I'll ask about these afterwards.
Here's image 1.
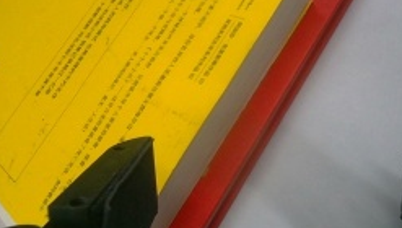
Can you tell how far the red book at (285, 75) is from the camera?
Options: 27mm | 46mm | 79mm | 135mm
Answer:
135mm
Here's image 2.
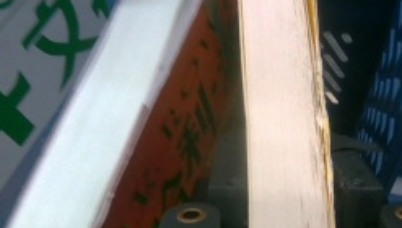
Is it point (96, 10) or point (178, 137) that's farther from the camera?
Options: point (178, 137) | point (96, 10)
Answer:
point (96, 10)
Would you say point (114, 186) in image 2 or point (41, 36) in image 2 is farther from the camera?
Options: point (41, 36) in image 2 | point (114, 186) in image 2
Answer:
point (41, 36) in image 2
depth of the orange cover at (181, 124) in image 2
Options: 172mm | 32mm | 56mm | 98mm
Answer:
98mm
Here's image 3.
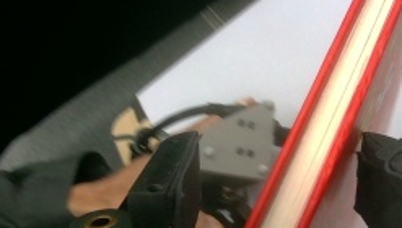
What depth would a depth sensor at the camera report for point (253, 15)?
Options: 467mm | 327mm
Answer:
467mm
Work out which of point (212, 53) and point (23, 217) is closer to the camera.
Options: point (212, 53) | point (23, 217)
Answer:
point (23, 217)
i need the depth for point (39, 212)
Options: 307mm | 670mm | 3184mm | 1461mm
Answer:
307mm
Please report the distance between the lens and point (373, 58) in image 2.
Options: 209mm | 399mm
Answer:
209mm
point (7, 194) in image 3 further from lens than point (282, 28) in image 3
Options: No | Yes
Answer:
No
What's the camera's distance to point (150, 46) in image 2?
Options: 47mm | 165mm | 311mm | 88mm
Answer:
88mm
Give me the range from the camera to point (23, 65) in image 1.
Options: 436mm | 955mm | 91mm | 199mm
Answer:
199mm
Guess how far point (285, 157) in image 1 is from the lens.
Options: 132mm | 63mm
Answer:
132mm
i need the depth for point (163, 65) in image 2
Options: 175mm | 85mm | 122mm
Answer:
85mm
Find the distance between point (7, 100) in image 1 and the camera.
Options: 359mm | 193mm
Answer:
193mm
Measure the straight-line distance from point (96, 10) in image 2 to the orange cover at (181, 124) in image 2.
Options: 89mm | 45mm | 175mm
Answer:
89mm
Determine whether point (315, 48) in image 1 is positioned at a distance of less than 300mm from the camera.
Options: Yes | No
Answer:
Yes
